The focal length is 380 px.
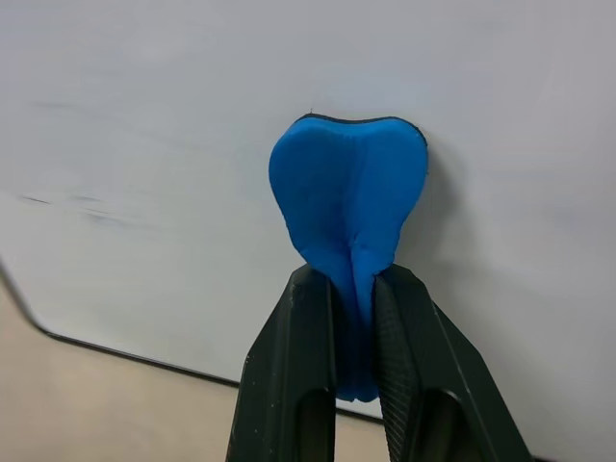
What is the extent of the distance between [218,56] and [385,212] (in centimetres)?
5.1

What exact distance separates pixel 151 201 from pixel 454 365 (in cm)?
9.0

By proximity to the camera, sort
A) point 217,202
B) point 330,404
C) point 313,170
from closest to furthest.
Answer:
point 330,404 → point 313,170 → point 217,202

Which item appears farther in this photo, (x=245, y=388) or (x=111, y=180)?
(x=111, y=180)

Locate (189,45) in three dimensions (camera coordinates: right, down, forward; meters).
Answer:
(-0.025, -0.041, 0.084)

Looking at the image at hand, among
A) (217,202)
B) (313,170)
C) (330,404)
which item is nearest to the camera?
(330,404)

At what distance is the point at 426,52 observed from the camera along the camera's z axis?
2.92 inches

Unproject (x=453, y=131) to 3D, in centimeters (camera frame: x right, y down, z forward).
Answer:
(3.3, -2.1, 8.2)

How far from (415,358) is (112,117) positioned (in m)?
0.093

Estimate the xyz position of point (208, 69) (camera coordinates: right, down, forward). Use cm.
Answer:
(-2.2, -3.7, 8.6)

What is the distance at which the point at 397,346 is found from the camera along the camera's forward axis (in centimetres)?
6.9

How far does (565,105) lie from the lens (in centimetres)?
7.3

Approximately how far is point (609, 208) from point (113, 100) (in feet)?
0.397

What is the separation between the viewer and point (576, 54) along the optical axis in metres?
0.068

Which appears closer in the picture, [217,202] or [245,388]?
[245,388]

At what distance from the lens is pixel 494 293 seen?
4.01 inches

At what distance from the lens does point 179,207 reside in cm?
11.0

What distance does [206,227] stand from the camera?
11.2 centimetres

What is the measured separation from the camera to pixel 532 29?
6.8 cm

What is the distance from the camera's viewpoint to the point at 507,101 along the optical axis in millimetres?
76

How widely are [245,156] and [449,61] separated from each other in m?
0.051

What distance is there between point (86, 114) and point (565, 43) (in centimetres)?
11.2

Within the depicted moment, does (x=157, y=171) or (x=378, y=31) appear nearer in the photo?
(x=378, y=31)
